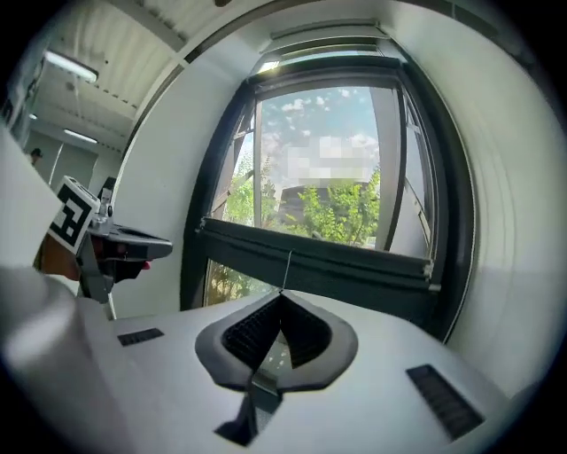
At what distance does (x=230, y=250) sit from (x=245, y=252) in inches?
2.16

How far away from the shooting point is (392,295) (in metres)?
0.205

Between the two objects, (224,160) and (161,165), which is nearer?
(161,165)

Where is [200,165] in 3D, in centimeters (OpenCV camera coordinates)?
(-30.1, -21.9, 43.3)

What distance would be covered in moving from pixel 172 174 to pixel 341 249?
0.521 metres

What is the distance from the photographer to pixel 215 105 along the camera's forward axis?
0.408 meters

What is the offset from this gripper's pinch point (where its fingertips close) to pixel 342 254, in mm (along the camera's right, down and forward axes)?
(129, 9, 150)

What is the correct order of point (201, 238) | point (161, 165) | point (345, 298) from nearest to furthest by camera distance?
point (345, 298)
point (161, 165)
point (201, 238)

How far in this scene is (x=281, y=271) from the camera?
303 millimetres

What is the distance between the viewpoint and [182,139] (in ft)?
1.124

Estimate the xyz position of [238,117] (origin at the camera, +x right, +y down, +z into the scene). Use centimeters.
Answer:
(-18.6, -46.1, 47.8)

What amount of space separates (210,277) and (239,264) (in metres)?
0.285

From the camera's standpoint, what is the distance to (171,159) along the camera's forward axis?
0.327 meters

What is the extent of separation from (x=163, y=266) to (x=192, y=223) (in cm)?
17.8

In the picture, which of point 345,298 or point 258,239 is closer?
point 345,298

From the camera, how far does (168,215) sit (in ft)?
1.173

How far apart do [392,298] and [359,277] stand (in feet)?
0.284

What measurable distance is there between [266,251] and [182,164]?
1.303 ft

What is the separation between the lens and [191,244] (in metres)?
0.442

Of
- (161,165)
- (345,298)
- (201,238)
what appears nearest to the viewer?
(345,298)

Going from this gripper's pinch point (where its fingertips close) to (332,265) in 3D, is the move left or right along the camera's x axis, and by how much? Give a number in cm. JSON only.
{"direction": "right", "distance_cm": 10.9}

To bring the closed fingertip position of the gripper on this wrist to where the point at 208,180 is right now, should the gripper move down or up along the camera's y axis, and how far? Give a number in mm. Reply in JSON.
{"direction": "up", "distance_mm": 214}

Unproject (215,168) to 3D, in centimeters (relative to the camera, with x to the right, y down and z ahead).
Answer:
(-24.6, -21.0, 45.1)

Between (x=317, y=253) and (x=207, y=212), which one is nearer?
(x=317, y=253)

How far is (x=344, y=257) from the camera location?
9.99 inches

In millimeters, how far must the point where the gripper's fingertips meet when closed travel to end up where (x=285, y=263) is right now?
196

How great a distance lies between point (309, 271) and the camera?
0.276 metres
